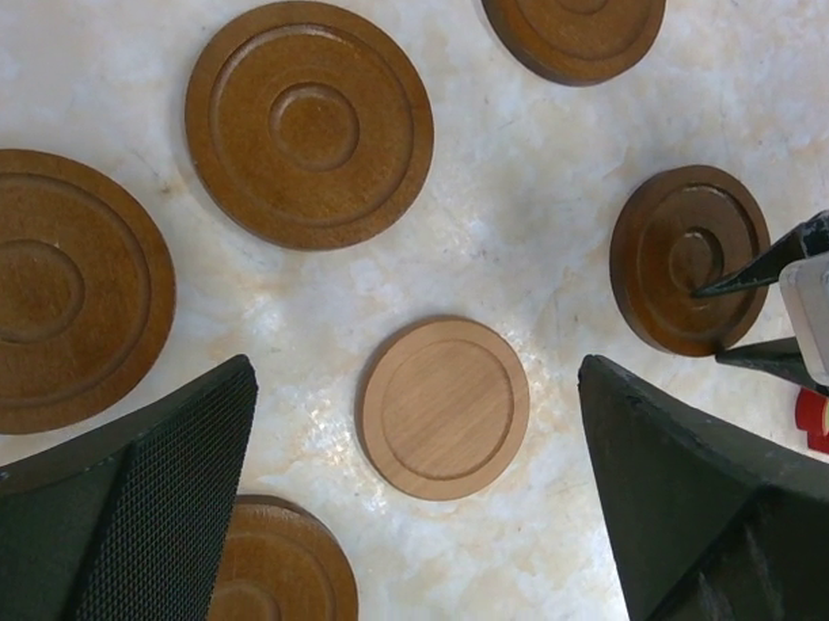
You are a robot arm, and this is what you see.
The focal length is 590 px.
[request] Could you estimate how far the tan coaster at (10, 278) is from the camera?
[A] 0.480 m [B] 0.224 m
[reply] [B] 0.224 m
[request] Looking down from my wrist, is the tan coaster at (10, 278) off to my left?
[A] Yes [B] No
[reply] [A] Yes
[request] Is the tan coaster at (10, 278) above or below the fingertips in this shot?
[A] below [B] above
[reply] [B] above
